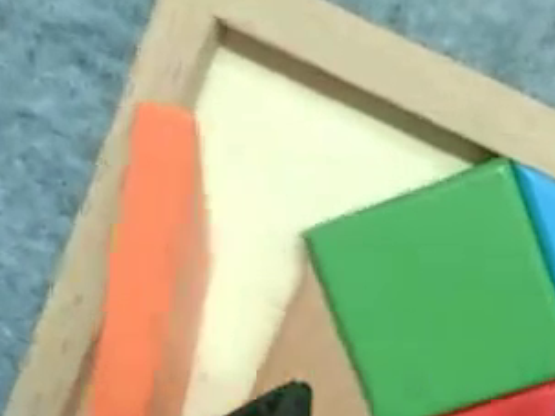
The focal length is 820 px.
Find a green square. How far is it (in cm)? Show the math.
Position in the image: (436, 279)
Endpoints: (405, 196), (479, 401)
Size in pixels = √((479 - 405)² + (401 - 196)²) = 218 px
True size ≈ 3.5 cm
Depth = focal length · true size / size in pixels = 820 · 3.5 / 218 = 13.2 cm
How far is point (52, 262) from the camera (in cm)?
14.5
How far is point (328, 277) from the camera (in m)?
0.131
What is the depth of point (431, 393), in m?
0.133
